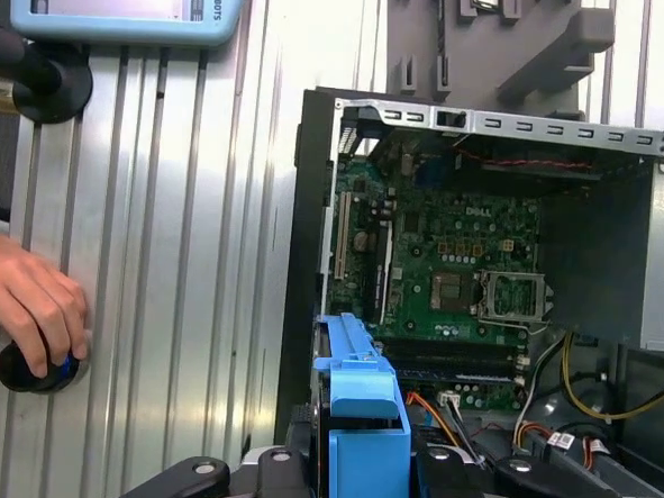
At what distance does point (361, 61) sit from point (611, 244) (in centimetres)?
29.9

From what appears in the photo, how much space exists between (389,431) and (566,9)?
53.8 centimetres

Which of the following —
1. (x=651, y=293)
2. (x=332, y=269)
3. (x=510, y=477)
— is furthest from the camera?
(x=332, y=269)

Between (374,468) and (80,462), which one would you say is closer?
(374,468)

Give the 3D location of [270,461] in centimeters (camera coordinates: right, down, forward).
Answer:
(-1.5, 5.2, 10.8)

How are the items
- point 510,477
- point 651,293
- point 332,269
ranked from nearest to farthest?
1. point 510,477
2. point 651,293
3. point 332,269

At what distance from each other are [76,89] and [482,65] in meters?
0.421

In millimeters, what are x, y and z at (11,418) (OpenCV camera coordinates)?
(-323, 171, 436)

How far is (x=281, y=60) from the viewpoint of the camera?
470mm

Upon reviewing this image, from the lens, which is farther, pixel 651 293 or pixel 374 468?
pixel 651 293

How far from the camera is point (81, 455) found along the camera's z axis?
440mm

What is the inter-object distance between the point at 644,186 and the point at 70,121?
52.1 cm

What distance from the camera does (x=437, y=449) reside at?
0.116 m

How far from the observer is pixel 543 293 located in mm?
437

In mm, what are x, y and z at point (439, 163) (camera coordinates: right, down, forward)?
(100, -79, 416)

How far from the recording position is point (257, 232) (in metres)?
0.462

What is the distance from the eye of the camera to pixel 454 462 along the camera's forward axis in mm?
108

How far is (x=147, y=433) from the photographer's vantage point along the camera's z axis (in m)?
0.447

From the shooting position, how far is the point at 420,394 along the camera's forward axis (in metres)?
0.434

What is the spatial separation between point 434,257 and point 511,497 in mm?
357

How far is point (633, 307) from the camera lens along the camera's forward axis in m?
0.333

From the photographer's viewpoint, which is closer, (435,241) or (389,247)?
(389,247)

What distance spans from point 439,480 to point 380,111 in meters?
0.242
